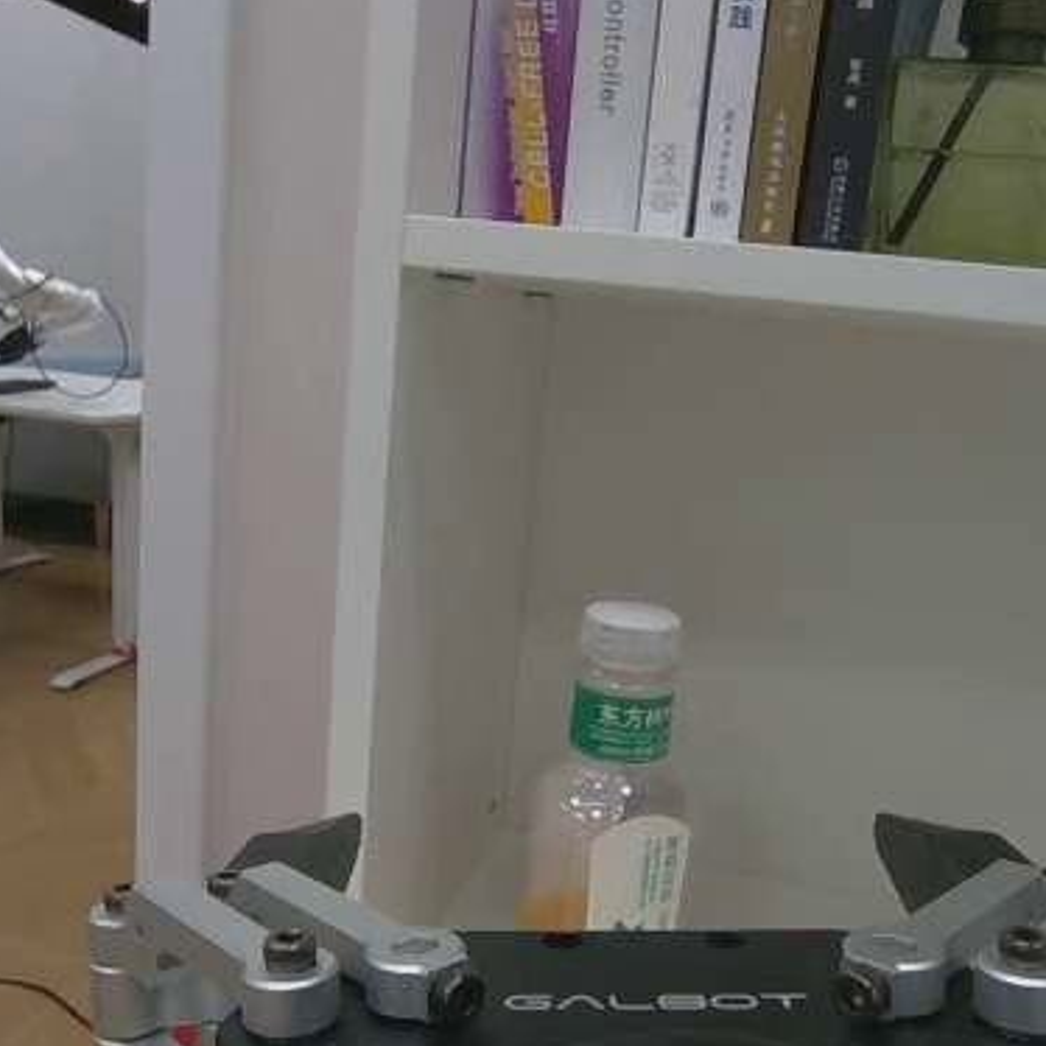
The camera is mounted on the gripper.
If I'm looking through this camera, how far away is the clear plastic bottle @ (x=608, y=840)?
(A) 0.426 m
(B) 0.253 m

A

